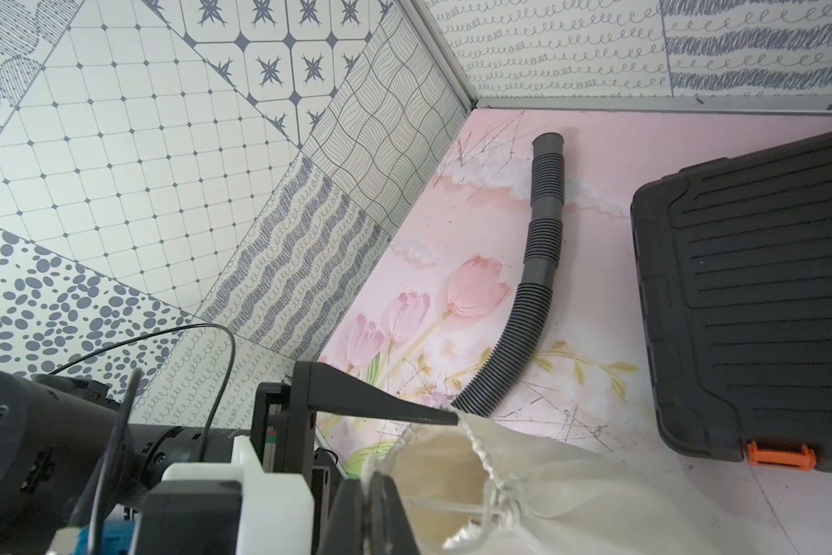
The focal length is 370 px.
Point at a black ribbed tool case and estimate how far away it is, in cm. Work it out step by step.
Location: (768, 328)
Edges: (760, 152), (760, 464)
Apparent span = 464 - 152 = 312 px
Physical span ≈ 27.6 cm
Distance = focal length · physical span / apparent span = 370 · 27.6 / 312 = 32.7 cm
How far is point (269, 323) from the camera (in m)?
0.79
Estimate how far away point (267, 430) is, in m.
0.18
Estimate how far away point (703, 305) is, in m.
0.34
